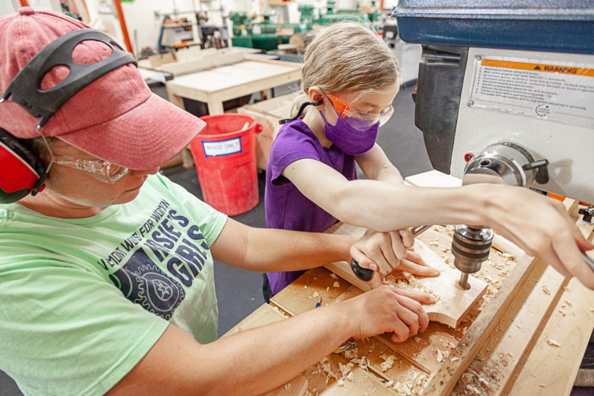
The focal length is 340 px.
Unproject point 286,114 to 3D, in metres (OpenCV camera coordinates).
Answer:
(-0.09, -0.70, 2.90)

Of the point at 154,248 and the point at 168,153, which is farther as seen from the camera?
the point at 154,248

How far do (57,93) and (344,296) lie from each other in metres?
0.85

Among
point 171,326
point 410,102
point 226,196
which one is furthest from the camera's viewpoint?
point 410,102

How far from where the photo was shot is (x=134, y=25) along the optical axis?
19.9 feet

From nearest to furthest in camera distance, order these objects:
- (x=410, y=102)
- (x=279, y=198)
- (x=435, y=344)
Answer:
(x=435, y=344)
(x=279, y=198)
(x=410, y=102)

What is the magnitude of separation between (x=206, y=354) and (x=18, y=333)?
33 centimetres

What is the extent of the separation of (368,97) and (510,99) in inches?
19.2

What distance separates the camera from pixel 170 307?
896mm

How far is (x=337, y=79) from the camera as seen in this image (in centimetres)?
104

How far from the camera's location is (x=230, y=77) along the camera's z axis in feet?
10.8

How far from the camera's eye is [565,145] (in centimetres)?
58

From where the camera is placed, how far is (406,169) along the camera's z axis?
146 inches

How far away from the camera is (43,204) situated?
76cm

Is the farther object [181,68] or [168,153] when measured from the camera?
[181,68]

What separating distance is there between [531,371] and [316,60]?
3.38 feet

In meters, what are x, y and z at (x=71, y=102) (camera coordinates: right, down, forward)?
(-0.39, -0.16, 0.59)

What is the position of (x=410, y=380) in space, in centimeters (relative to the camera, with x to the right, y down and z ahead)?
(26, 42, 80)

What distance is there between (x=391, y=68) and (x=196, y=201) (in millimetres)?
761

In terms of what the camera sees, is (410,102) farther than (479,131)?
Yes

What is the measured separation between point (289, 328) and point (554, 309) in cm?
75

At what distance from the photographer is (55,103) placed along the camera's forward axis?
1.90 ft

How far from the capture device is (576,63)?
0.52 meters
